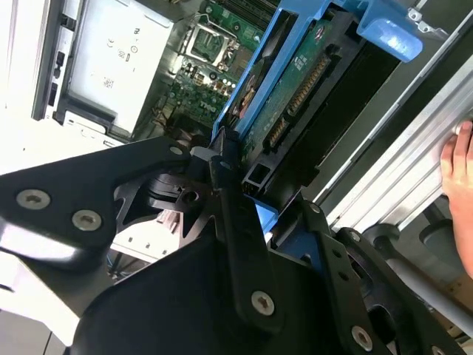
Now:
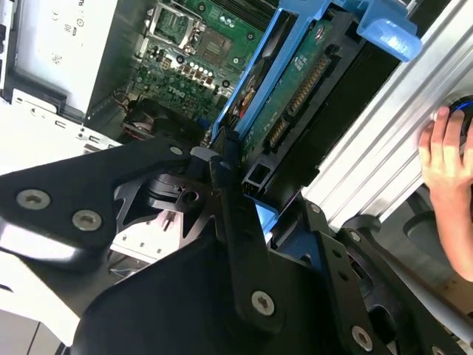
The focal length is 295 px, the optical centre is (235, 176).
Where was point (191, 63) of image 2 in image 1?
[224, 80]
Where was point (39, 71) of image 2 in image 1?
[90, 94]
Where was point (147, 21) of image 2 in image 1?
[185, 40]
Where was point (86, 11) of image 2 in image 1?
[141, 39]
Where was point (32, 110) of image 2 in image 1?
[82, 131]
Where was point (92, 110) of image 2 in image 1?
[136, 129]
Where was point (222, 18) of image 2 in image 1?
[256, 37]
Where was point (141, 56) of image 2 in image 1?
[174, 72]
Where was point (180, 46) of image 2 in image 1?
[214, 64]
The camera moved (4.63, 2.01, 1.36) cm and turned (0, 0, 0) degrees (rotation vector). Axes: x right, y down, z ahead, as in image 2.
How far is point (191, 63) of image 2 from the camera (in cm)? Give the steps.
Match in image 1: (224, 80)
Lens distortion: small
Corrected for the turn = (224, 80) rotated by (0, 0, 0) degrees = (224, 80)
Shift in x = 224 - 191 = 33 px
Pixels from centre = 224 - 235 = -11 px
Depth = (focal length × move right - pixels from centre × move ahead) / shift = (295 × 4.63 - (-11) × 1.36) / 33 = (1365.85 - (-14.96)) / 33 = 1380.81 / 33 = 41.8 cm
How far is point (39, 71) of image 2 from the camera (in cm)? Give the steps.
Match in image 1: (90, 94)
Lens distortion: small
Corrected for the turn = (90, 94) rotated by (0, 0, 0) degrees = (90, 94)
Shift in x = 90 - 39 = 51 px
Pixels from centre = 90 - 235 = -145 px
Depth = (focal length × move right - pixels from centre × move ahead) / shift = (295 × 4.63 - (-145) × 1.36) / 51 = (1365.85 - (-197.2)) / 51 = 1563.05 / 51 = 30.6 cm
